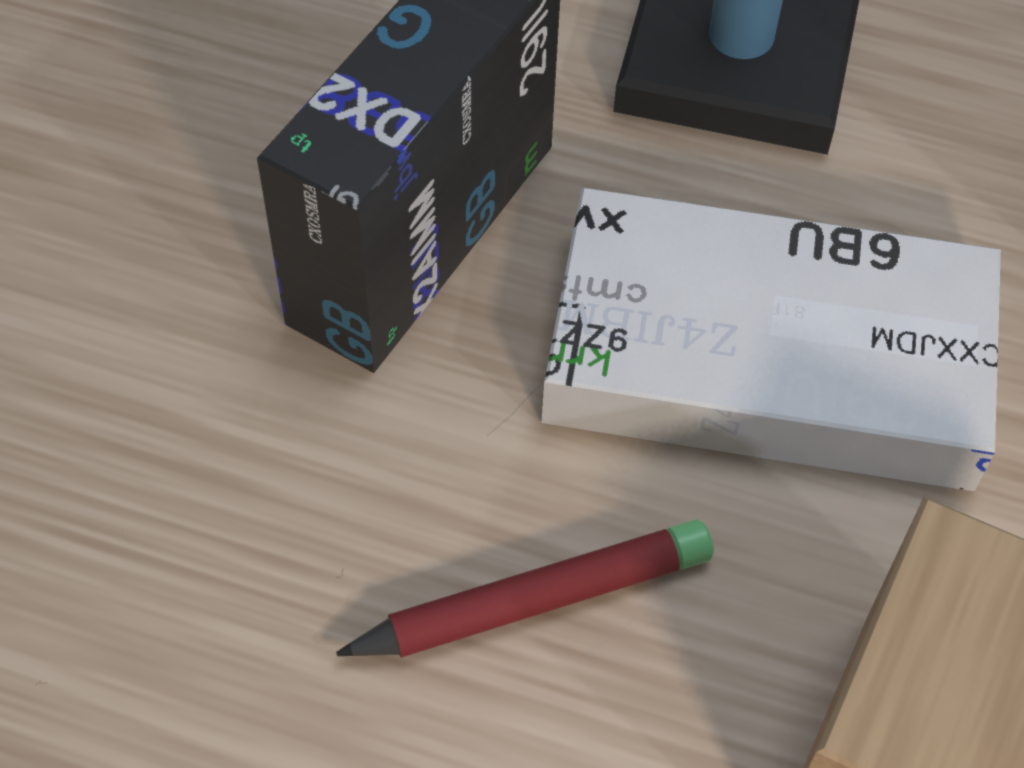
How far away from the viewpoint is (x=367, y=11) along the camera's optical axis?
505 mm

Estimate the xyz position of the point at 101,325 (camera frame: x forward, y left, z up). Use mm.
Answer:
(446, 106, 15)

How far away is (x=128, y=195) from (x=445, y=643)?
15.8cm

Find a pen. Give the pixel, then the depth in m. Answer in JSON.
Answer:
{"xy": [536, 591], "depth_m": 0.398}

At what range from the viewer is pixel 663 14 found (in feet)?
1.59

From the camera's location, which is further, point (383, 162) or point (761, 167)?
point (761, 167)

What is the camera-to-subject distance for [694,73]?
1.558ft

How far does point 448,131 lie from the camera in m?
0.41

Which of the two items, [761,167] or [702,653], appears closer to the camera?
[702,653]

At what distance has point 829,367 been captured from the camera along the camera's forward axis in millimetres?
418

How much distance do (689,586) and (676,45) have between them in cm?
15.8

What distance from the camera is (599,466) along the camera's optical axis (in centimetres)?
42.7

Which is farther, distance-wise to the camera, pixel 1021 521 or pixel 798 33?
pixel 798 33

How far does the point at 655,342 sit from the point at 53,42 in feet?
0.67

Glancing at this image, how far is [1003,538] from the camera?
348 millimetres

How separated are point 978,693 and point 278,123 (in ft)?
0.83

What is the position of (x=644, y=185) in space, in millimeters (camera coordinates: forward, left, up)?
(473, -36, 54)

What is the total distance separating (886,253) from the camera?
43.6 cm
